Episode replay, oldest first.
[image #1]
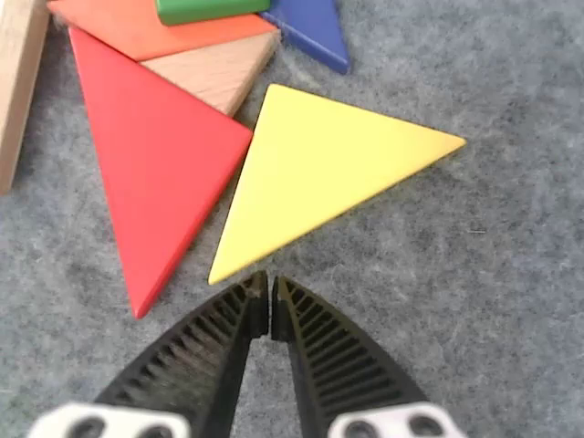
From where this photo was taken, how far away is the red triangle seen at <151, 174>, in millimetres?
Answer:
128 millimeters
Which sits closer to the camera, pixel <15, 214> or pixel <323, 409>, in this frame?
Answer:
pixel <323, 409>
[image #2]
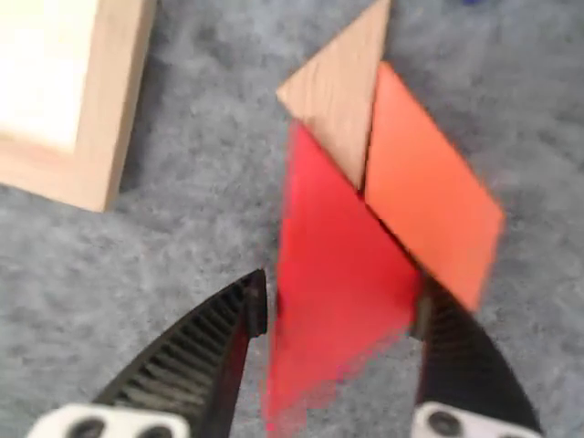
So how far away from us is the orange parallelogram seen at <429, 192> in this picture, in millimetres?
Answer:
110 millimeters
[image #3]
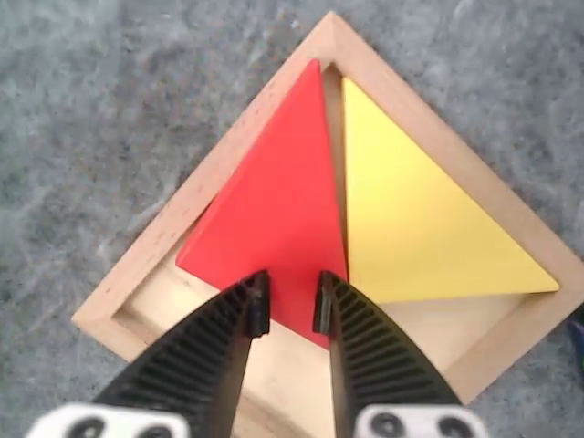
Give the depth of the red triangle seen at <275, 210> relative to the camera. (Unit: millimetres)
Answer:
125 millimeters
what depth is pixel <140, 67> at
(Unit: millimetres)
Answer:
114 millimeters
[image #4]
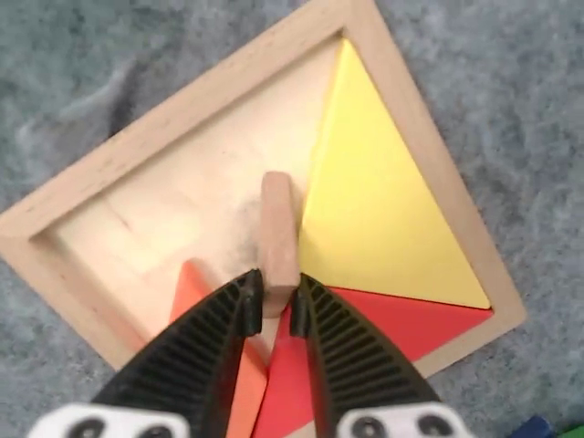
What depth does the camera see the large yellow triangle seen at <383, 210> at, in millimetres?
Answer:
128 millimeters
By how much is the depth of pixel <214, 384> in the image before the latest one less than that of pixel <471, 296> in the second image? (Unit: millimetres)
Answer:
40 millimeters
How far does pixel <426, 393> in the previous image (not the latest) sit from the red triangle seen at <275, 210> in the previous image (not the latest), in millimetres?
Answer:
64 millimeters
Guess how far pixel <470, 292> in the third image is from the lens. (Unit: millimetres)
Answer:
129 millimeters
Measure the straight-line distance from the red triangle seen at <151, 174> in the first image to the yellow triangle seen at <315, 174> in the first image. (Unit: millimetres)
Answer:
51 millimeters
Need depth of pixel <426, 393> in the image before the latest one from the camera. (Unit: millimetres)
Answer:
81 millimeters
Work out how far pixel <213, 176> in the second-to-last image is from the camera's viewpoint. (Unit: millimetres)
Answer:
123 millimeters
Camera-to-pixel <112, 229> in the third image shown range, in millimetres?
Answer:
128 millimeters
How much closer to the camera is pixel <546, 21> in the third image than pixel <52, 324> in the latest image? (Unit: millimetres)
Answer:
27 millimeters
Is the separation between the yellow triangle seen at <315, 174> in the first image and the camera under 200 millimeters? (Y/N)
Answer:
Y
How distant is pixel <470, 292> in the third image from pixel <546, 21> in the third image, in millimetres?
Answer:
79 millimeters
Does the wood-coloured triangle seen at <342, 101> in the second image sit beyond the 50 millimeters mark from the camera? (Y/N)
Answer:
Y
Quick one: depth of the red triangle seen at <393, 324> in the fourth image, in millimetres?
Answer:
140 millimeters
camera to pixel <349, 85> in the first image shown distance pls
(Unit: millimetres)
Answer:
142 millimeters
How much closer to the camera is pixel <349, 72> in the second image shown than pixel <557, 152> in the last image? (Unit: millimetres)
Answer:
38 millimeters
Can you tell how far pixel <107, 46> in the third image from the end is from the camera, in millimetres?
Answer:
96 millimeters
